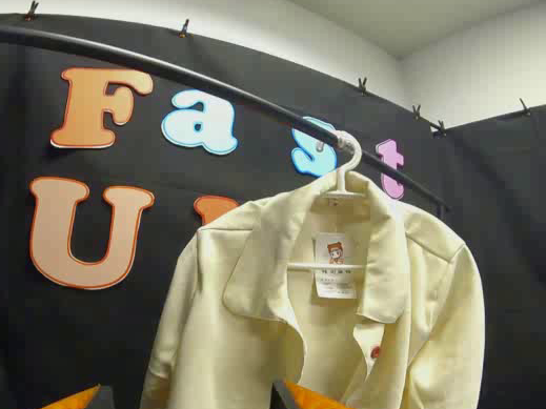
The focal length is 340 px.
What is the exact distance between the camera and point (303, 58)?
6.261 ft

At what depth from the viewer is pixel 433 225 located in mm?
390

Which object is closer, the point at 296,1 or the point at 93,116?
the point at 93,116

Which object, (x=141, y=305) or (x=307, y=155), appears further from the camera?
(x=307, y=155)

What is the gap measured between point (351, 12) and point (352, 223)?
8.342 feet

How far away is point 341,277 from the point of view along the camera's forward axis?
1.313 feet

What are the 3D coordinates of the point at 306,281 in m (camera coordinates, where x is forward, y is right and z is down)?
(0.402, 0.044, 0.105)

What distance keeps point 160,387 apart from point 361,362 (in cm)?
24.0

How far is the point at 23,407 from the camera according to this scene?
2.041 ft

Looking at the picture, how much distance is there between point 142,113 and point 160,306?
0.65m

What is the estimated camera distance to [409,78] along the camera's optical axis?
8.324 feet

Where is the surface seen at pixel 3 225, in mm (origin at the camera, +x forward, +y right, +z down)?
(703, -728, 50)

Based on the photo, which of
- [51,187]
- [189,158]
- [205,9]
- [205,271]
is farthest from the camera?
[205,9]

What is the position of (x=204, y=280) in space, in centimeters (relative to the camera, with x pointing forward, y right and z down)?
(38.7, -8.0, 10.3)

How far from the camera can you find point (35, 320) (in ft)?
2.28

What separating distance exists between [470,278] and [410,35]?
114.27 inches

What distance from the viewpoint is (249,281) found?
0.39 m

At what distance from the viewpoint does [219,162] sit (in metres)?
1.00

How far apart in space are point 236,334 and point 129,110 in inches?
32.82

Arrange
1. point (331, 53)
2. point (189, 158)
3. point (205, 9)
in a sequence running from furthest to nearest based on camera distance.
point (331, 53), point (205, 9), point (189, 158)

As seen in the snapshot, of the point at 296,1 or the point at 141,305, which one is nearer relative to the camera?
the point at 141,305

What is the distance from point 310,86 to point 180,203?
2.479ft

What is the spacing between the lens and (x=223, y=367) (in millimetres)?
351
